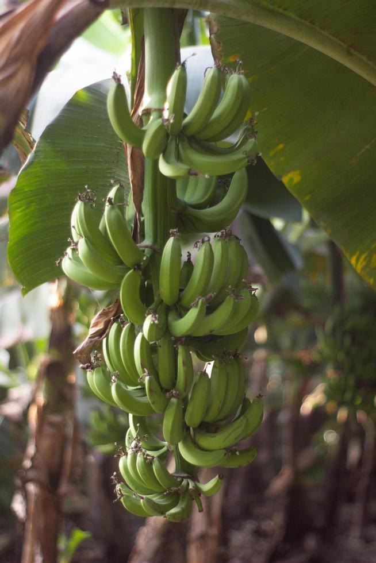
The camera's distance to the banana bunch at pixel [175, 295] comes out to 1.56 metres.
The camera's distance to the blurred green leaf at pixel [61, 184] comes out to 1.90 metres.
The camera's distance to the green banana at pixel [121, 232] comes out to 1.54 metres.
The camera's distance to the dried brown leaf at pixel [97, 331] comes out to 1.67 metres.
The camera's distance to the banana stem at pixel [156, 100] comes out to 1.61 metres.
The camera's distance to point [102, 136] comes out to 1.91 metres.
